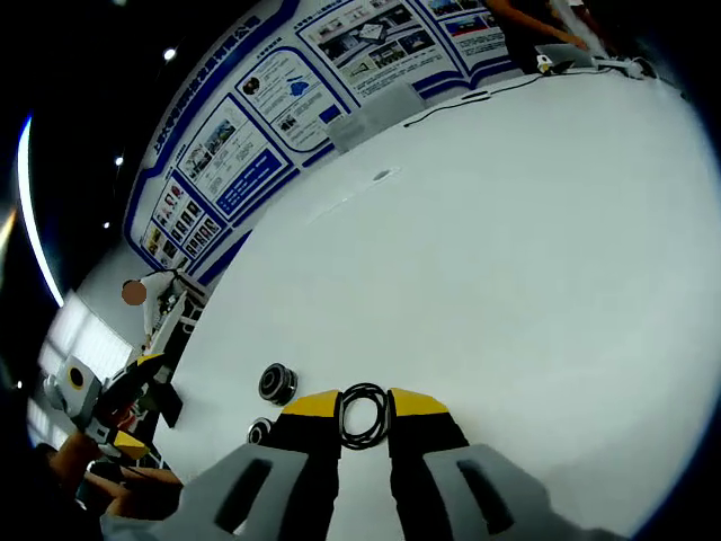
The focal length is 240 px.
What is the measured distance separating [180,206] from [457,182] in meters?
3.302

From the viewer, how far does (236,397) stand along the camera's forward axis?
251 millimetres

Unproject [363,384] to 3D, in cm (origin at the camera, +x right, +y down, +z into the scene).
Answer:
(-0.2, 7.8, 16.7)

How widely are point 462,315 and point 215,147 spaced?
2.697 m

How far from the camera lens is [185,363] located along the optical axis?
47.5cm

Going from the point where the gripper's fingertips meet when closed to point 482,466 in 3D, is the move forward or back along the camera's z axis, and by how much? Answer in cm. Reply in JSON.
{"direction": "back", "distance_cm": 7.8}

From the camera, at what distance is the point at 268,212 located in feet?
3.393

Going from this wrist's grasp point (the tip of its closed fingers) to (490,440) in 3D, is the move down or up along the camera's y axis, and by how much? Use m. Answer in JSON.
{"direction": "down", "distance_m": 0.025}

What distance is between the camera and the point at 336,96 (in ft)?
5.139

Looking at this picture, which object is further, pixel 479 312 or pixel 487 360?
pixel 479 312

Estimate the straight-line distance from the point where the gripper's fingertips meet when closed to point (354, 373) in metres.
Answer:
0.060

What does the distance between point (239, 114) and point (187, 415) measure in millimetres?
2388

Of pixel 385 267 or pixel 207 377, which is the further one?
pixel 207 377

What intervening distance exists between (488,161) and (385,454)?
351 millimetres

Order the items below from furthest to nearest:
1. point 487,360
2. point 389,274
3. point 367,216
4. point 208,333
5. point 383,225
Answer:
1. point 208,333
2. point 367,216
3. point 383,225
4. point 389,274
5. point 487,360

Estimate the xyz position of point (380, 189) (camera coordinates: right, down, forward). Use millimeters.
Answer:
(27, -164, 413)

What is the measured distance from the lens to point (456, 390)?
0.128m

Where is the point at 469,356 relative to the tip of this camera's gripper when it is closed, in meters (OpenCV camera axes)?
(0.063, -0.012, 0.013)

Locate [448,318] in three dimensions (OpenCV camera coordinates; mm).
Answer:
(61, 28, 167)

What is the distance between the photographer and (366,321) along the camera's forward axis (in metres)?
0.215

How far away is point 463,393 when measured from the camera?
12.4 cm

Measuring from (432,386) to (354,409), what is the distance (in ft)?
0.201

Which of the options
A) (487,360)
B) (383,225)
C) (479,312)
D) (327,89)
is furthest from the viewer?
(327,89)

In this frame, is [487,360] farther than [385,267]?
No

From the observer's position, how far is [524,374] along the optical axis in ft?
0.354

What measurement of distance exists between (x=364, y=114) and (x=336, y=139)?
0.171 metres

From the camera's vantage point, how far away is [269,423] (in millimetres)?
173
